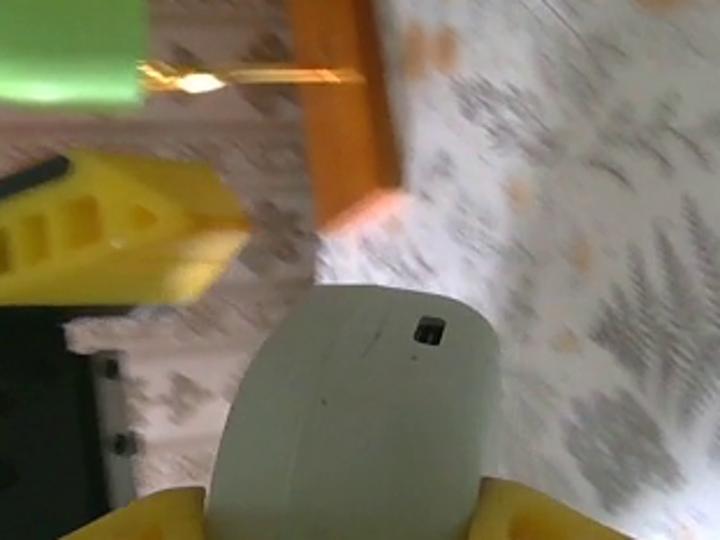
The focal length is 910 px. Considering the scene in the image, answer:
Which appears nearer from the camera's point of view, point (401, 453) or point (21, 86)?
point (401, 453)

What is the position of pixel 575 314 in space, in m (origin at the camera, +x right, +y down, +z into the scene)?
(0.098, 0.019, 0.420)

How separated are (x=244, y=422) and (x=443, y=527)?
0.022 meters

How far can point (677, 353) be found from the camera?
14.19 inches

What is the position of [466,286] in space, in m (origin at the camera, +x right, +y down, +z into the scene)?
(0.059, 0.008, 0.510)

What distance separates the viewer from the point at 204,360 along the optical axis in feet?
2.614

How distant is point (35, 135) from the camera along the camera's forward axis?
687mm

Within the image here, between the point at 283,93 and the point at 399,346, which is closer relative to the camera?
the point at 399,346

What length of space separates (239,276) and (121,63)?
36.5 cm

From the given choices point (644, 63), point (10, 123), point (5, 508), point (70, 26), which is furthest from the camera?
point (10, 123)

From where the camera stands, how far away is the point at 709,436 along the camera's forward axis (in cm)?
34.9

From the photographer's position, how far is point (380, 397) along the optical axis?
93 millimetres

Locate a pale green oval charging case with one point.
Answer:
(348,492)

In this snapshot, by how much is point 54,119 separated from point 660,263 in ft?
1.629

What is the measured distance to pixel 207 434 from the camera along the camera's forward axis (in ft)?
2.682

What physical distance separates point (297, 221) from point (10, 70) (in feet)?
1.278

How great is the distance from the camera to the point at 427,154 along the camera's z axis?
0.541m

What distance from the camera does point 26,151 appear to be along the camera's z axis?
2.260 ft
